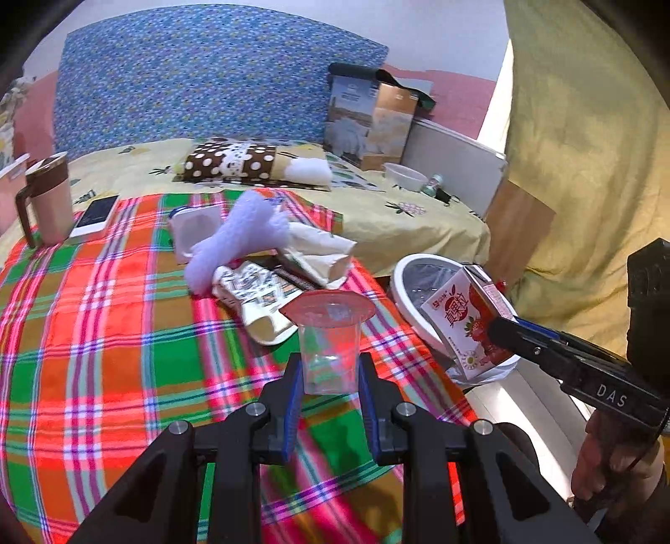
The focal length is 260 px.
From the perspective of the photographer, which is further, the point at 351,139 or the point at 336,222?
the point at 351,139

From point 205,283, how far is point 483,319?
9.35 inches

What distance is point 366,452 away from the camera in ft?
0.525

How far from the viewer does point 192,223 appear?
0.820 feet

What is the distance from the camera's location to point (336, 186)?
86.4cm

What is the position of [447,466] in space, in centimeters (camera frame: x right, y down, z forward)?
(3.0, 4.5, 5.1)

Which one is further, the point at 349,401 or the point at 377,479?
the point at 349,401

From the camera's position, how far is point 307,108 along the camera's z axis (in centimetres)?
120.7

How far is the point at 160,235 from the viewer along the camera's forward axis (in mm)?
284

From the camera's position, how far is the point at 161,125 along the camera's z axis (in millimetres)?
873

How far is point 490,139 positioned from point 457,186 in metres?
0.325

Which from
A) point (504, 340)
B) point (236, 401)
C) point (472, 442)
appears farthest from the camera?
point (236, 401)

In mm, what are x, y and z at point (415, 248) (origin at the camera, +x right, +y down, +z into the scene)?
(276, -151, 826)

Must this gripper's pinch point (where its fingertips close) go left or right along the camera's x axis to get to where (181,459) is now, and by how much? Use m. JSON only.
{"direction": "left", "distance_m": 0.041}

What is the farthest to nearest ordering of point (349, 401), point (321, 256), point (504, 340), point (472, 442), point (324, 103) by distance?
point (324, 103) > point (321, 256) > point (349, 401) > point (504, 340) > point (472, 442)

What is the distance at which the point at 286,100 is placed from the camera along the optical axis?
1.124 m

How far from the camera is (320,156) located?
0.800 meters

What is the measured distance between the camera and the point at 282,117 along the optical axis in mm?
1191

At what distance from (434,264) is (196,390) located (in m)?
0.418

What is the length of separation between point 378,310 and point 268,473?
20.3cm

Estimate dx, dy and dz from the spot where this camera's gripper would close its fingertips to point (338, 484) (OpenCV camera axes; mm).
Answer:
(4, 91, 6)

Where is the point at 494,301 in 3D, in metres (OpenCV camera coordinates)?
(0.108, 0.005, 0.148)

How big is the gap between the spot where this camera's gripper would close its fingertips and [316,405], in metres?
0.073

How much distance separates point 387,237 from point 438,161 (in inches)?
31.33

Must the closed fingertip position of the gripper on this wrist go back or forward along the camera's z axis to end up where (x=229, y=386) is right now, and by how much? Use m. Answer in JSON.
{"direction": "forward", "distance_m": 0.047}

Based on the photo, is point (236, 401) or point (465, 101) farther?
point (465, 101)

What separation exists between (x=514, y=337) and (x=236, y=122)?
148.5 centimetres
